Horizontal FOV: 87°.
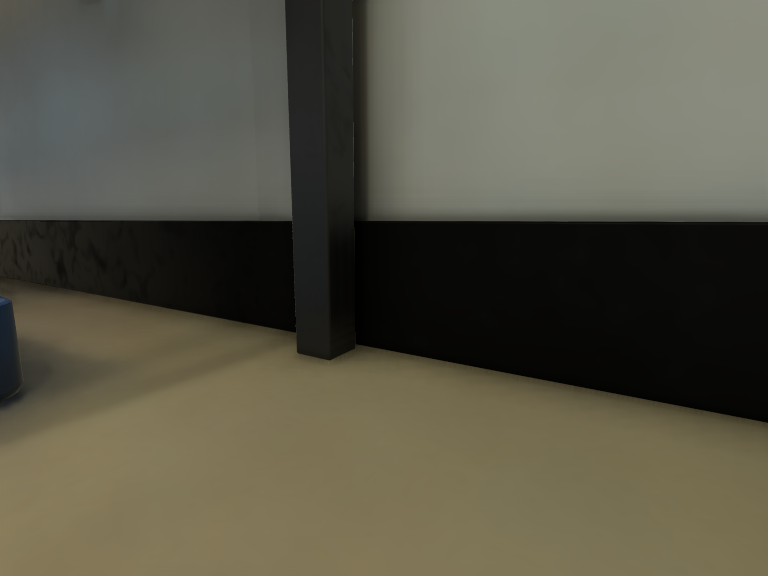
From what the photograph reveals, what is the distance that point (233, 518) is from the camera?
0.410 ft

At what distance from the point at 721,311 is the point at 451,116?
174mm

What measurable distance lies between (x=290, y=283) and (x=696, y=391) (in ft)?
0.866

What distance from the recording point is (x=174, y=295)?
0.409 m

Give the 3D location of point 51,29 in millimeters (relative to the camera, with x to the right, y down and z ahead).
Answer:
(-396, -308, 485)

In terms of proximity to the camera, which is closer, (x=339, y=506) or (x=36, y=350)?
(x=339, y=506)

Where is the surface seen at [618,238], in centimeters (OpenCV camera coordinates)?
(11.7, -2.5, 20.4)

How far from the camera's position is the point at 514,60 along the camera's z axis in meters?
0.228

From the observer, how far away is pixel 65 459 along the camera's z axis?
0.510ft

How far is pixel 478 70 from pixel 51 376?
1.006 ft

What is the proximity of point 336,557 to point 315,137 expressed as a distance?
0.700ft

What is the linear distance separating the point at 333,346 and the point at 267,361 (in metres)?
0.044

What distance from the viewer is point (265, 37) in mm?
318

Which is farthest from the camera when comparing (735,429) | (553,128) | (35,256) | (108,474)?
(35,256)

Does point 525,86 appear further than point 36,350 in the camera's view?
No

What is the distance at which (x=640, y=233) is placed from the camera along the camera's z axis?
0.199 meters

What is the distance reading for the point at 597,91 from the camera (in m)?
0.210

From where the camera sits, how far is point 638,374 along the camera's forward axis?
0.207 meters

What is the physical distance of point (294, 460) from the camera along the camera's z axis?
0.509ft

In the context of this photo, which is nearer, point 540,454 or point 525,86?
point 540,454

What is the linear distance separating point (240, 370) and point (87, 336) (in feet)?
0.533

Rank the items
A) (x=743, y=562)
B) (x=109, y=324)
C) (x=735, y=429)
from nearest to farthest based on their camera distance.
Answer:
(x=743, y=562) < (x=735, y=429) < (x=109, y=324)

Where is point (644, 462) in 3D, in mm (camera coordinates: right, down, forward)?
(99, 66, 154)
